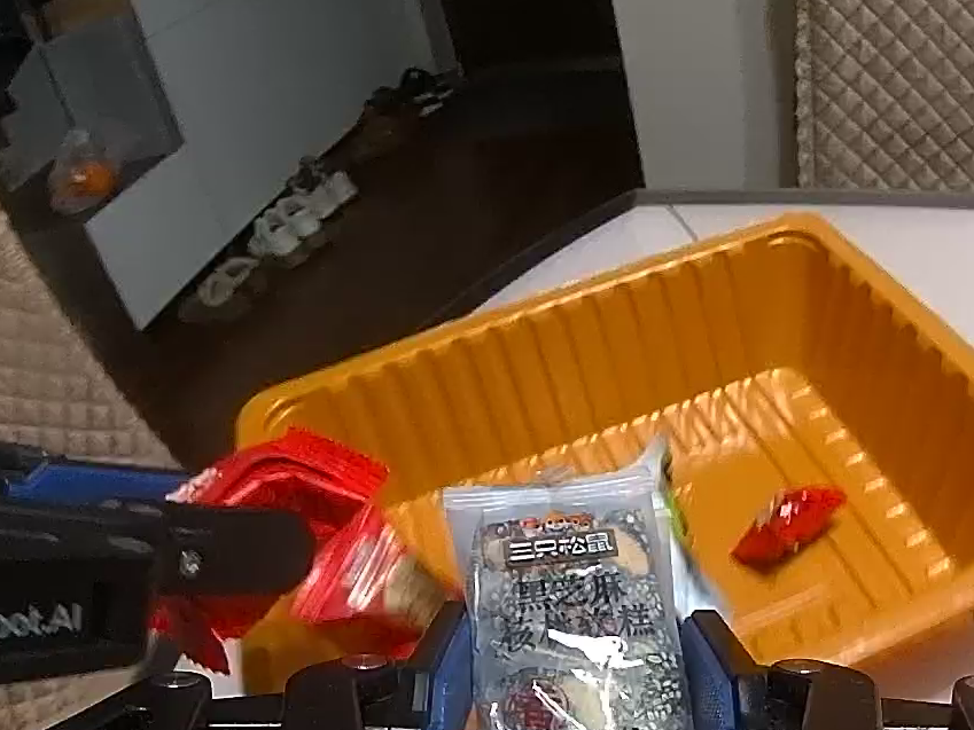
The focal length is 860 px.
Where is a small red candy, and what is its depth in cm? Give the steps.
Pixel: (791, 526)
Opposite edges: (748, 568), (830, 486)
Size in the image = √((830 − 748)² + (568 − 486)²) = 116 px
Real size ≈ 4.4 cm
Depth = focal length × real size / size in the image = 860 × 4.4 / 116 = 32.6 cm
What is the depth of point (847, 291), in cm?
35.0
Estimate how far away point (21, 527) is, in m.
0.097
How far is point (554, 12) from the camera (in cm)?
278.4
